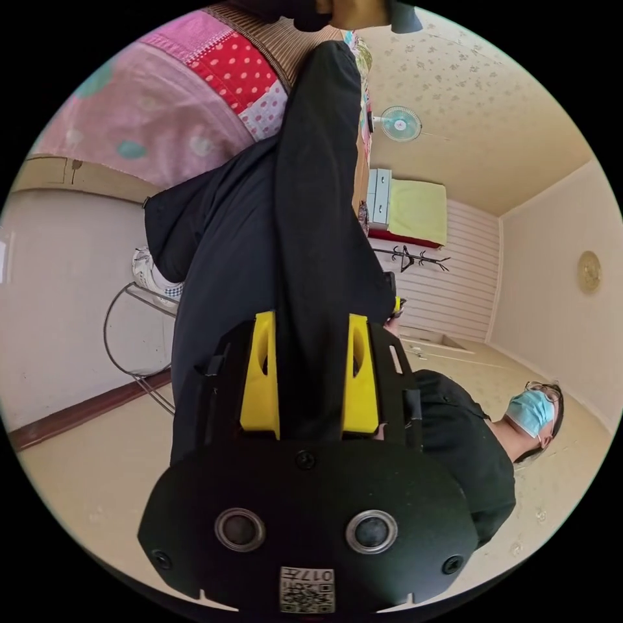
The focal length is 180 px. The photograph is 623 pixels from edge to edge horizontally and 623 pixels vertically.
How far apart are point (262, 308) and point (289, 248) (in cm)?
6.5

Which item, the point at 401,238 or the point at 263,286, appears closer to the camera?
the point at 263,286

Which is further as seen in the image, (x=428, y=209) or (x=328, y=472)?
(x=428, y=209)

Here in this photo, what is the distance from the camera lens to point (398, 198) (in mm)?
2126

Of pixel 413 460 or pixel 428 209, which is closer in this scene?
pixel 413 460

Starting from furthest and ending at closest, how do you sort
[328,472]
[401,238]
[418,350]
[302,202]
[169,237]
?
[401,238] → [418,350] → [169,237] → [302,202] → [328,472]

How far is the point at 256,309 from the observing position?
0.182 m

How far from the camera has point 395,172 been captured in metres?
1.997

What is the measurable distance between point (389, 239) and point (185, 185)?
2.852m

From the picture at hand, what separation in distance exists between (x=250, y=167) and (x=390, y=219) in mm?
2633

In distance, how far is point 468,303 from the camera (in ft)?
8.214

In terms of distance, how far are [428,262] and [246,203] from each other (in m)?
3.056

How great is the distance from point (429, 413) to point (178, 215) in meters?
0.618

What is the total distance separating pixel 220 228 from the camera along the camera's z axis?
7.71 inches

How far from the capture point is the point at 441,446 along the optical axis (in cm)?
20.7

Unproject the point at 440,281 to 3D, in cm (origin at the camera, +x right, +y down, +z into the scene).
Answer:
(205.7, -58.8, 253.4)

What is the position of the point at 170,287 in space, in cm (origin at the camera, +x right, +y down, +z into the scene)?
(-40.5, -8.5, 41.5)

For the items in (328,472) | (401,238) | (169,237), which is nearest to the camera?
(328,472)

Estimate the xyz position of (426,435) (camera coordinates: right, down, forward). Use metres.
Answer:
(0.184, 0.194, 0.231)

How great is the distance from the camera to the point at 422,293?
2646 millimetres

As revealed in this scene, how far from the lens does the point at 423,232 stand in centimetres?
216.4

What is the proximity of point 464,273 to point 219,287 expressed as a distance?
351.0cm

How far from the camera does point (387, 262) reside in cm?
264.6
